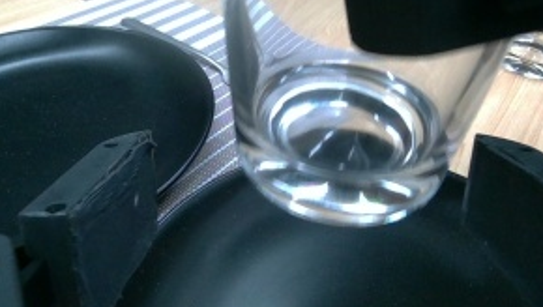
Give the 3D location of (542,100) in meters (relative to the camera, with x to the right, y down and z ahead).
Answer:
(0.223, -0.044, 0.332)

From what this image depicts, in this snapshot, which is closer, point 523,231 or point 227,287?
point 523,231

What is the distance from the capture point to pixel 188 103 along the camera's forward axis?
263 mm

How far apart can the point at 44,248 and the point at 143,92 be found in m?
0.22

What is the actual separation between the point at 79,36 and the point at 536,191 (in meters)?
0.32

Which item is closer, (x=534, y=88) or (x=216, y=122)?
(x=216, y=122)

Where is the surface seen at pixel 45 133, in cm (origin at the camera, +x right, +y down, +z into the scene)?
(-14.0, -1.2, 25.1)

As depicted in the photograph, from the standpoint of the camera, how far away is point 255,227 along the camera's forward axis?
196mm

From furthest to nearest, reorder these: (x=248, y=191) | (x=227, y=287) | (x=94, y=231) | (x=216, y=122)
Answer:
(x=216, y=122), (x=248, y=191), (x=227, y=287), (x=94, y=231)

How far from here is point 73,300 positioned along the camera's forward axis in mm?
84

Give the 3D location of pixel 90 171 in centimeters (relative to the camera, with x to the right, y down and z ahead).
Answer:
(-4.2, 0.4, 9.3)

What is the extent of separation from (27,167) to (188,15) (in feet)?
0.74

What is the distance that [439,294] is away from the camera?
0.18 metres

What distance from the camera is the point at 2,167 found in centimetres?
22.8

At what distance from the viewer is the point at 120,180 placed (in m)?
0.10

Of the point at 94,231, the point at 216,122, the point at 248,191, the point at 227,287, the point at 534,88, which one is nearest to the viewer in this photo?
the point at 94,231

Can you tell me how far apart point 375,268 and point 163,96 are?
0.585 feet

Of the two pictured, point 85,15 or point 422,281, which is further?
point 85,15

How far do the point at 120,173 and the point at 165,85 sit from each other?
201 millimetres

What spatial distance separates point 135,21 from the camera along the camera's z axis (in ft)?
1.23

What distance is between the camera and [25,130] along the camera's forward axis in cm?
25.2

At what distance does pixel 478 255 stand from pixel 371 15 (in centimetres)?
18.0

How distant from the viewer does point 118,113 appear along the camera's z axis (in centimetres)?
26.9
